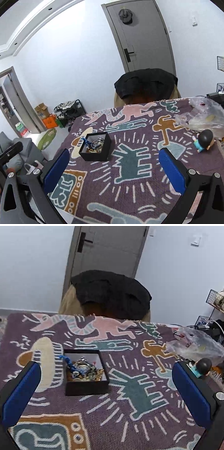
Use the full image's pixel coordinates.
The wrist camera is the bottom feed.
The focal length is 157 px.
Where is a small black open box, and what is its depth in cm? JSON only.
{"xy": [86, 385], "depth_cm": 33.7}
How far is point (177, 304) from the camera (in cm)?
129.7
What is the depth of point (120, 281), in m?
0.917
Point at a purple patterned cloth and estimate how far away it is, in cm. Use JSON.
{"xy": [130, 419], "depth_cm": 31.9}
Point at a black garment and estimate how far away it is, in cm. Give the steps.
Location: (112, 294)
Edges: (71, 279), (149, 307)
Size in pixels = √((149 − 71)² + (307 − 279)²) = 83 px
True size ≈ 48.7 cm
Distance from the camera = focal length × true size / size in pixels = 157 × 48.7 / 83 = 92.1 cm
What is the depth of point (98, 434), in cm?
26.9
